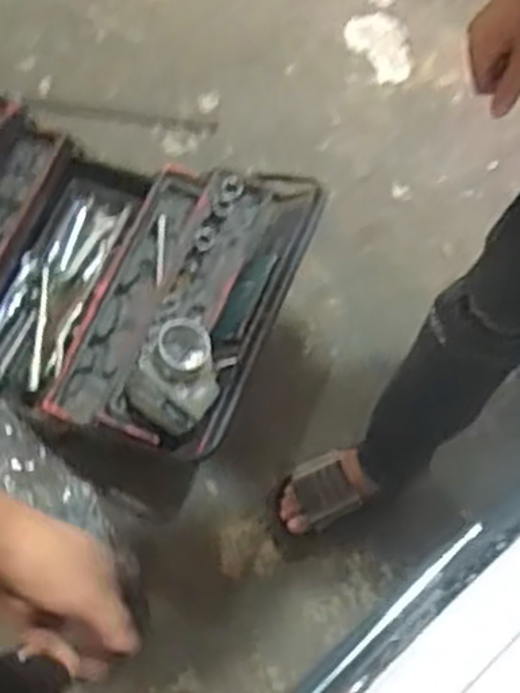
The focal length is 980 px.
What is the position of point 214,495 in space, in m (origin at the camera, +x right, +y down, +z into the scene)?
(-0.072, 0.234, 1.535)

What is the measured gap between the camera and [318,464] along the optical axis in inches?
60.08

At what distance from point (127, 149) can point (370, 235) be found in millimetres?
518

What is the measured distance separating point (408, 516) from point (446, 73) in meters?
0.832

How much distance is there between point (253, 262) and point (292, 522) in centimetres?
41.0

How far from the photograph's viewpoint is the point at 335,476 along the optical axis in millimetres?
1522

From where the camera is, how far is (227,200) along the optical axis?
5.130 ft

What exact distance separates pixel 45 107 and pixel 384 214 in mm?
716

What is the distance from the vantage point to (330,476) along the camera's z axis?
152.3cm

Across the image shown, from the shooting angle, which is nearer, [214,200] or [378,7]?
[214,200]

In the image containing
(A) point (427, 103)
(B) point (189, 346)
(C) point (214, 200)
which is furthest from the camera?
(A) point (427, 103)

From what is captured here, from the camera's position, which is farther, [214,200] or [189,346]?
[214,200]

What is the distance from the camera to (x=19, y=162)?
1638 millimetres

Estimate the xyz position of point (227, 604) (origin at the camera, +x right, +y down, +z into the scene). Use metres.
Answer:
(-0.049, 0.397, 1.488)

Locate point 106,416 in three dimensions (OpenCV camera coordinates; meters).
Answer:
(-0.221, 0.101, 1.398)

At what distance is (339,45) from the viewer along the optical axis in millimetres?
1974

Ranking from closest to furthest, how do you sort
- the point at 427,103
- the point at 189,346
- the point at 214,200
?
1. the point at 189,346
2. the point at 214,200
3. the point at 427,103

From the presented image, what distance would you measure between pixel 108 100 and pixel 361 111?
0.481m

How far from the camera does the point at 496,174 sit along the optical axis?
5.916 ft

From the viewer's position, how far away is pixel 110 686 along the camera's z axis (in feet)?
4.646

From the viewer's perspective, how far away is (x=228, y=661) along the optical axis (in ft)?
4.727

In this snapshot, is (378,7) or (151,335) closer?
(151,335)

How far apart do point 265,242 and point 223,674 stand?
0.669 meters
